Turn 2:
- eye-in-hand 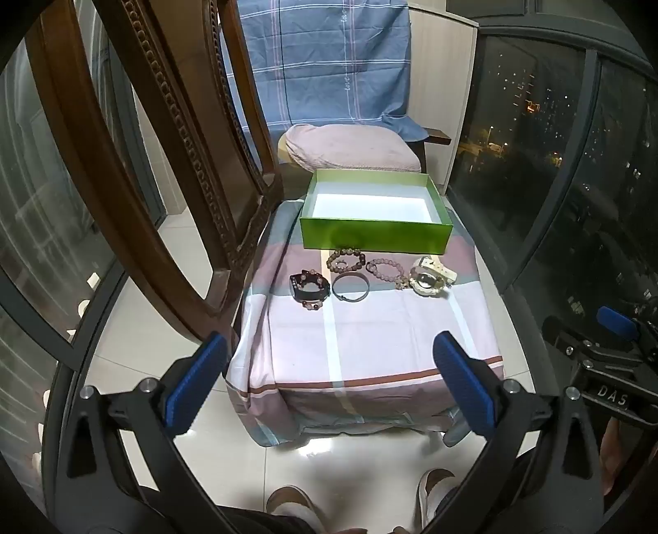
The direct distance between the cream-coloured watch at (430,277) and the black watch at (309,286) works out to 19 centimetres.
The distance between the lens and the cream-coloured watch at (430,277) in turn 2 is 37 centimetres.
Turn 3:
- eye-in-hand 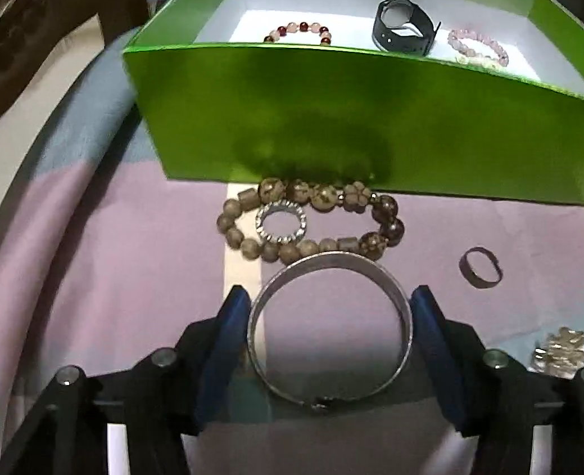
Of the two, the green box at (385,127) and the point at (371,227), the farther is the point at (371,227).
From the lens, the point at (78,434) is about 5 centimetres away.
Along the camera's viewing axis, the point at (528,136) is 11 centimetres out.
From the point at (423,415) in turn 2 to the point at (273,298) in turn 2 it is 32 centimetres.
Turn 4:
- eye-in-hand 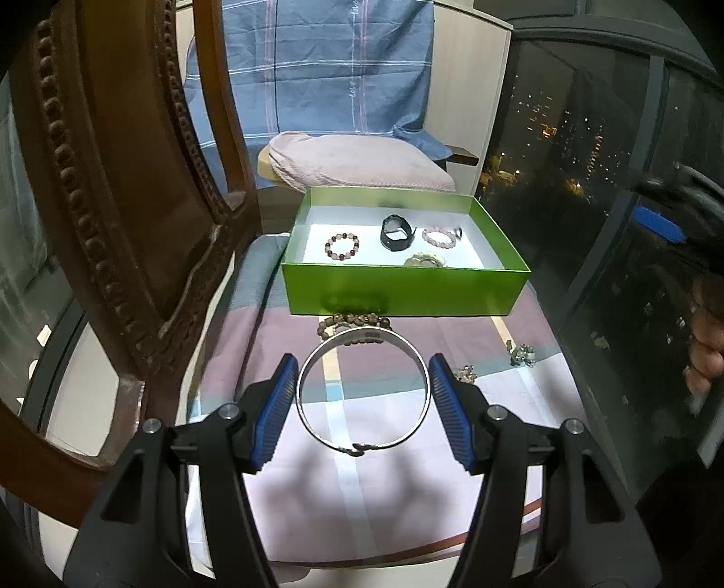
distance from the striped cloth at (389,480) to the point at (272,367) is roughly 15 centimetres
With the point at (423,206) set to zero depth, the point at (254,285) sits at -13 centimetres.
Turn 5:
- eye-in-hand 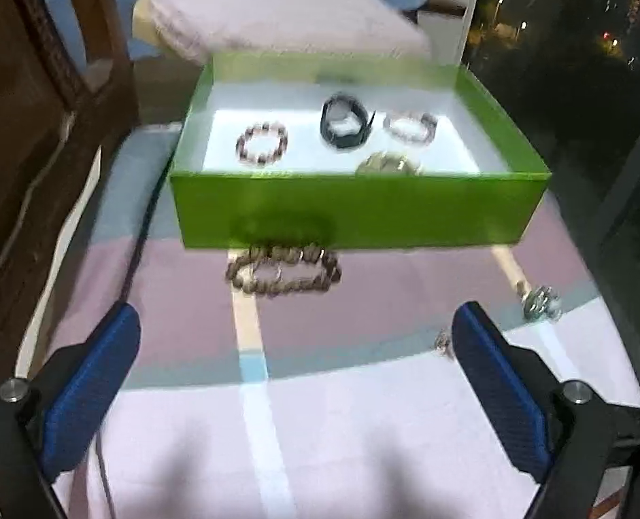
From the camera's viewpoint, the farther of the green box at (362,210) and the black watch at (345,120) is the black watch.
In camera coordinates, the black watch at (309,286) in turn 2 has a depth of 40 centimetres.
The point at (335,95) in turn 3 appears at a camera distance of 11 centimetres.
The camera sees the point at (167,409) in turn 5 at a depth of 21 centimetres.
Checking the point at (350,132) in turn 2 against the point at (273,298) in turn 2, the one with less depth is the point at (273,298) in turn 2.
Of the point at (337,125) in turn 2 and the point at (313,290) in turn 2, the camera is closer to the point at (313,290) in turn 2.
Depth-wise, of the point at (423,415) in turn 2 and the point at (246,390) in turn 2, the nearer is the point at (246,390) in turn 2.
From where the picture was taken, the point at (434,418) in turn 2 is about 36 centimetres away.
